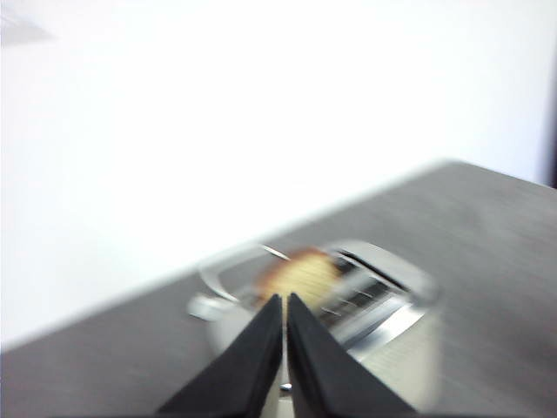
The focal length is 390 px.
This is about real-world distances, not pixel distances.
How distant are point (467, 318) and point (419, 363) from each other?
0.232 meters

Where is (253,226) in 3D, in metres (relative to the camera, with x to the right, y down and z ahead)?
(-0.073, 0.041, 0.922)

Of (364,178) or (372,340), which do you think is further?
(364,178)

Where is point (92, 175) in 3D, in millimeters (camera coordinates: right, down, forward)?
(-329, -58, 680)

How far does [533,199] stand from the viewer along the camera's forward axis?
0.970m

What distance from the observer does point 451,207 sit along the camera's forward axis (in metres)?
0.973

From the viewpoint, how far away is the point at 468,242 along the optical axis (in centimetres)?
84.1

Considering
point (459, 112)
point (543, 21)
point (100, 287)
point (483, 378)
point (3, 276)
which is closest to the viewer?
point (483, 378)

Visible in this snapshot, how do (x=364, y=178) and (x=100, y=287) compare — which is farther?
(x=364, y=178)

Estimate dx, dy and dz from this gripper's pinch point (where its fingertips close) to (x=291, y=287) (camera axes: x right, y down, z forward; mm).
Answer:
(6, 61, 333)

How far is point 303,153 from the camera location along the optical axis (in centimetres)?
93.1

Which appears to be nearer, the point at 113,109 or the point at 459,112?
the point at 113,109

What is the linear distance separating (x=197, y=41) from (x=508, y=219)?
76.1 centimetres

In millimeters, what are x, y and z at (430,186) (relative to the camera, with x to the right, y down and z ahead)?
(397, -62, 1083)

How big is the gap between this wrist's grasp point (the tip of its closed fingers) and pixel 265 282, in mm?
322

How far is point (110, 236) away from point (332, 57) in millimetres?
596

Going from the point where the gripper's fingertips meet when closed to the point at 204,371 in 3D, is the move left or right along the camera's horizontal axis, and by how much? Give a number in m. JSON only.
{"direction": "left", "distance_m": 0.017}

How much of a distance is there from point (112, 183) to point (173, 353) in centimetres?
31.2

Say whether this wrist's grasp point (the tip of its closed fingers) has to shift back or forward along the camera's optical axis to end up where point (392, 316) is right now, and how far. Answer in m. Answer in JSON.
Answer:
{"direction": "forward", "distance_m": 0.299}

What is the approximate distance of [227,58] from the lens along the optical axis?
74.4cm

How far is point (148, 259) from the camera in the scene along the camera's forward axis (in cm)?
79.7

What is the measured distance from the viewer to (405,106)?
3.508 feet

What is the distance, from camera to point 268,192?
91.2 centimetres

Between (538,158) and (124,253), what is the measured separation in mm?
1613

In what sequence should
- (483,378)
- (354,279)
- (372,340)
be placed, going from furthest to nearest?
(483,378) → (354,279) → (372,340)

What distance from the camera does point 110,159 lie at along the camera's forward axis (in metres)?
0.688

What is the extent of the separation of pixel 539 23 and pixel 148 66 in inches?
49.85
